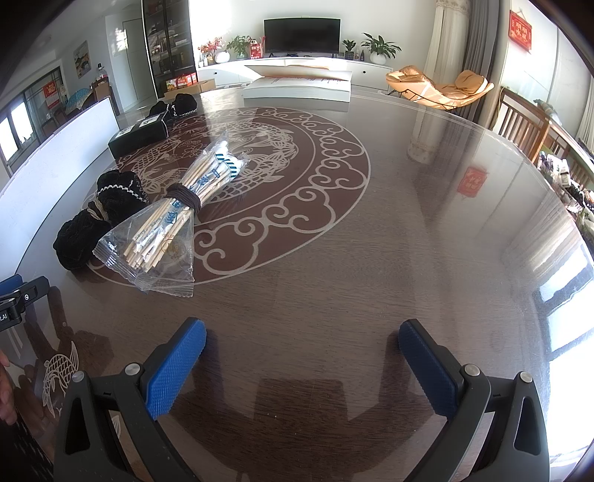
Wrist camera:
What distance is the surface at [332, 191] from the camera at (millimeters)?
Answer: 181 millimeters
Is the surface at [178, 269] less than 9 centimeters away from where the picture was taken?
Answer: No
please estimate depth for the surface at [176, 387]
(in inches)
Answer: 2.7 inches
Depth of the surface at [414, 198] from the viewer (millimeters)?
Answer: 179 millimeters
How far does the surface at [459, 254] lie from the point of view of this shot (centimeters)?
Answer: 14.4 centimeters
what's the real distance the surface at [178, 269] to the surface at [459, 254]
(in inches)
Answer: 7.9 inches
